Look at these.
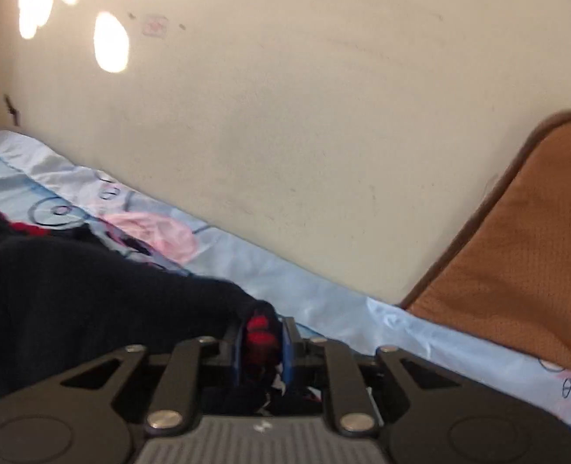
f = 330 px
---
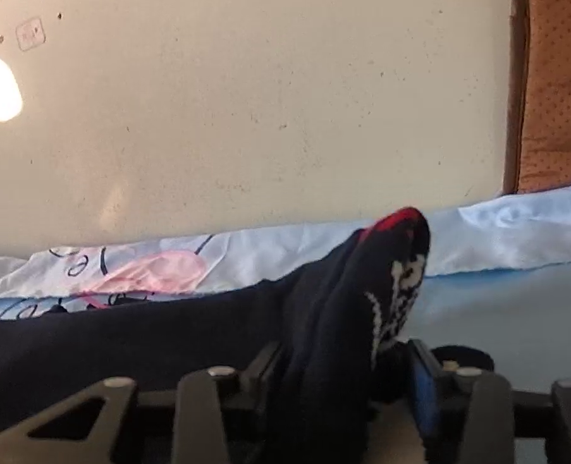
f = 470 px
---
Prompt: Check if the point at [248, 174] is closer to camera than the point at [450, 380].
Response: no

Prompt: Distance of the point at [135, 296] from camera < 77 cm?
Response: yes

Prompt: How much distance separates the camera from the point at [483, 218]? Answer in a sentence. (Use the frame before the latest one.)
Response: Its depth is about 26.0 cm.

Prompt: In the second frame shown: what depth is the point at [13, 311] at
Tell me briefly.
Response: Roughly 37.3 cm from the viewpoint.

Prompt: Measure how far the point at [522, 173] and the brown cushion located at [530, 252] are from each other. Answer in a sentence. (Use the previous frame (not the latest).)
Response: That's roughly 7.3 cm.

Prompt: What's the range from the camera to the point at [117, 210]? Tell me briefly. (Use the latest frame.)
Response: Somewhere near 41.0 cm.

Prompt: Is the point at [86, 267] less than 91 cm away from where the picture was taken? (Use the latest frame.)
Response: yes

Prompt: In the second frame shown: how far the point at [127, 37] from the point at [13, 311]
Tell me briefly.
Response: Roughly 25.4 cm.

